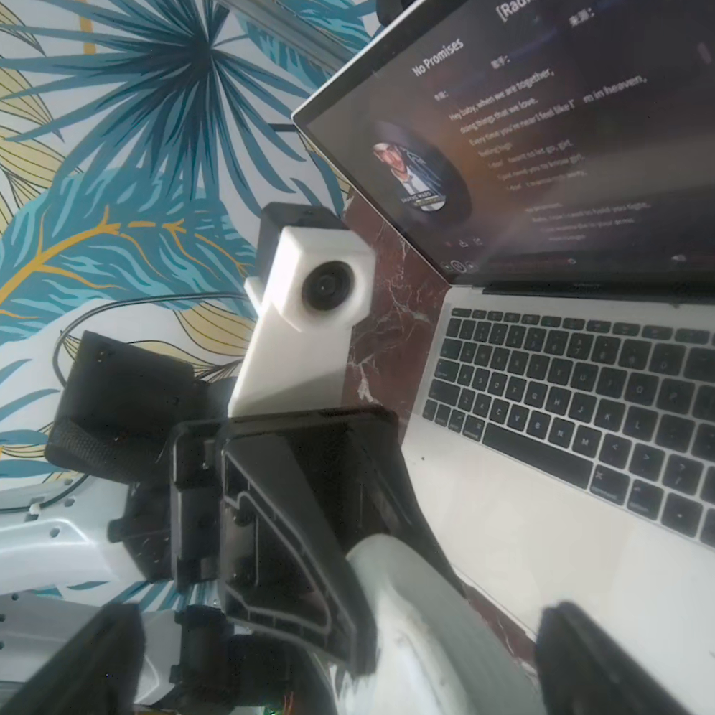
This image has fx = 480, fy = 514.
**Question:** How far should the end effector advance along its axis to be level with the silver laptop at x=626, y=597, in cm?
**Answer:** The silver laptop at x=626, y=597 is 11.9 centimetres ahead.

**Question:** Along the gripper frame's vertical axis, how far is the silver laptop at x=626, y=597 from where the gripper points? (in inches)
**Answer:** Go 5.6 inches down.

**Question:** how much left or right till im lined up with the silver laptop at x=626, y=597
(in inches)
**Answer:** Maybe 6.2 inches right.

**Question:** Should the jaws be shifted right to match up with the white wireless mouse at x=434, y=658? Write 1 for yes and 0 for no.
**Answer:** 1

